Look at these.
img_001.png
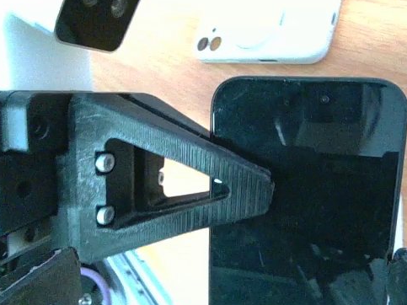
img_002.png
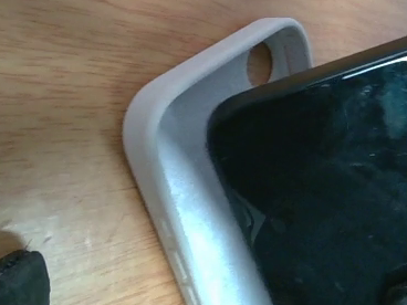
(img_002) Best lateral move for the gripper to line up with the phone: right.
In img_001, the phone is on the right.
